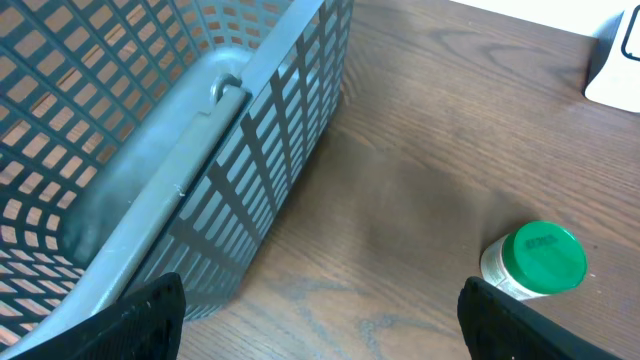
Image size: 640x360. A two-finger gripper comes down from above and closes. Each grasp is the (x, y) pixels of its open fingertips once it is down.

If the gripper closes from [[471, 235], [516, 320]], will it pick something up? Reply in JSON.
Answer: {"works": false, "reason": "slips"}

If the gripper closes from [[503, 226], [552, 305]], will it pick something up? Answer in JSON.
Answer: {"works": true}

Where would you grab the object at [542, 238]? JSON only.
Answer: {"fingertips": [[507, 223], [555, 305]]}

